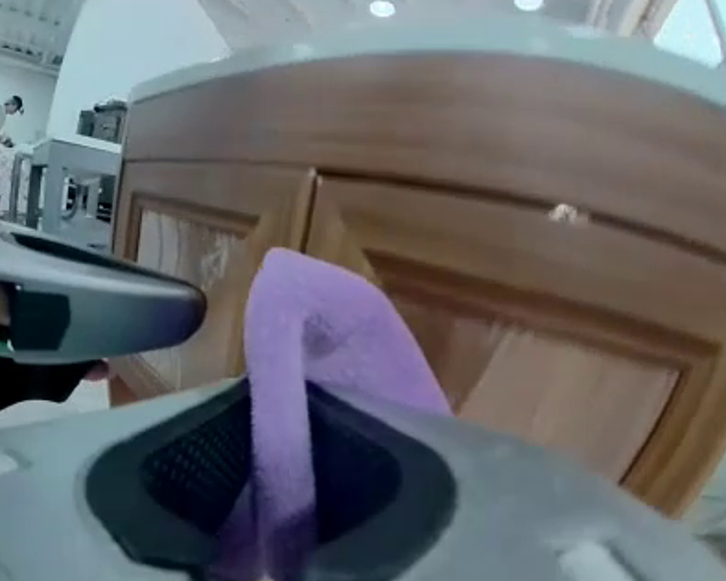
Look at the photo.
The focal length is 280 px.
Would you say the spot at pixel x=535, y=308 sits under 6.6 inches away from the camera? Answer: yep
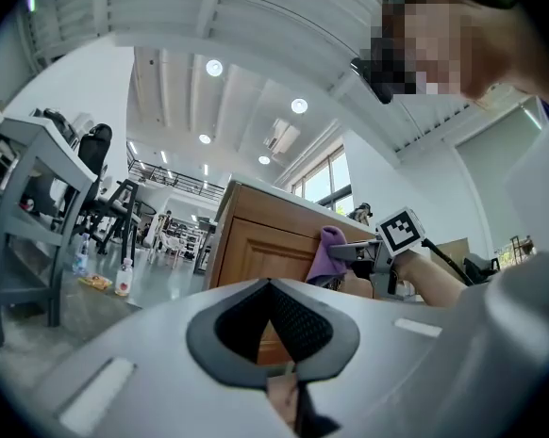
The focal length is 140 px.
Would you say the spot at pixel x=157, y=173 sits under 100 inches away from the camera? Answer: nope
